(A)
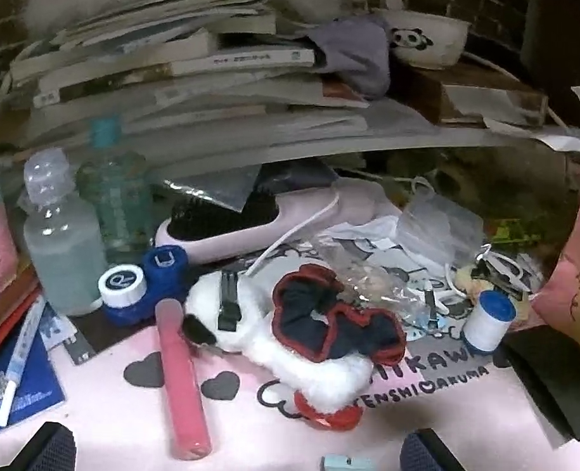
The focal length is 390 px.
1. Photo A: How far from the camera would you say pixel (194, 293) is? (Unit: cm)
22.0 cm
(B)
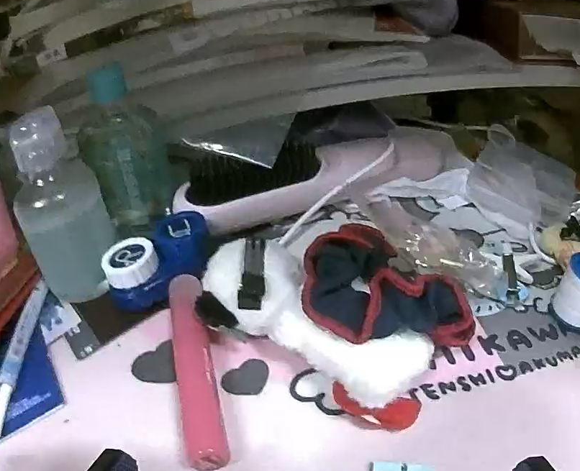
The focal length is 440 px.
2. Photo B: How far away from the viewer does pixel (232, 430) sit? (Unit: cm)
16.8 cm
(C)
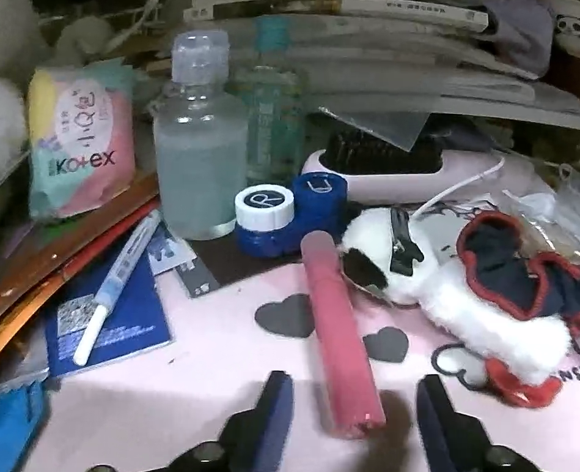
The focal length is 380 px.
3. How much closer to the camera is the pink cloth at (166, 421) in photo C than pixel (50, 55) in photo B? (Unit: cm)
19.3 cm
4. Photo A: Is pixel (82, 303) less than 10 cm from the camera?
No
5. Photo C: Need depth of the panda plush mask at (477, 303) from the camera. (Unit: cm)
13.0 cm
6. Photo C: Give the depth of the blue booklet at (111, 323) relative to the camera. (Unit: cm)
14.8 cm
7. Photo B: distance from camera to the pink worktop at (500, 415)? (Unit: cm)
16.5 cm
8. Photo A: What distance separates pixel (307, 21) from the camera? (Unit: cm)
41.1 cm
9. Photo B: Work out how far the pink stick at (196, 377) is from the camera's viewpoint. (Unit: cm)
17.3 cm
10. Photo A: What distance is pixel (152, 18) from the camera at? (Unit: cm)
28.1 cm
